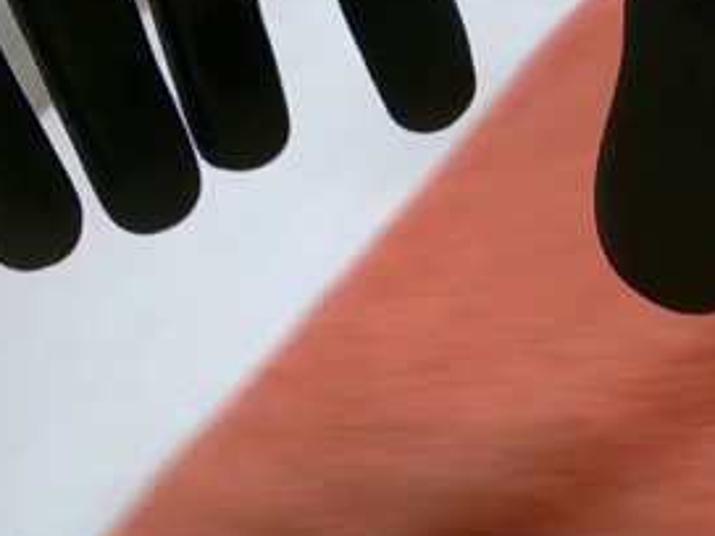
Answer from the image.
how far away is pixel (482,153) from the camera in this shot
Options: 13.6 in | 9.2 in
13.6 in
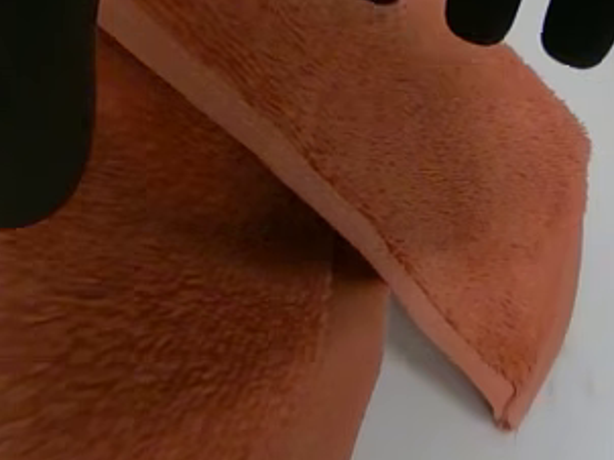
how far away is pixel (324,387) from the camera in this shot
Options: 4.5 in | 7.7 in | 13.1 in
7.7 in
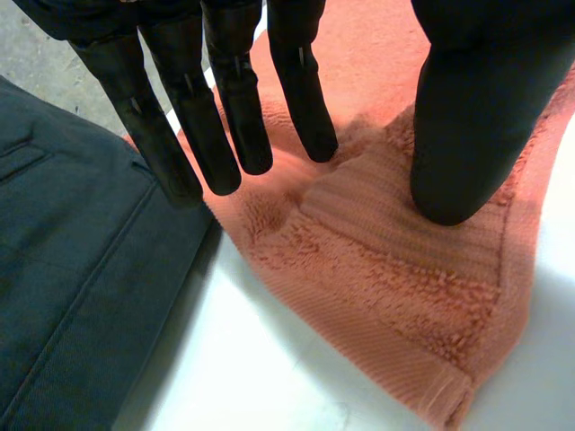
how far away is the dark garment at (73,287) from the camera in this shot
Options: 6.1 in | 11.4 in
6.1 in
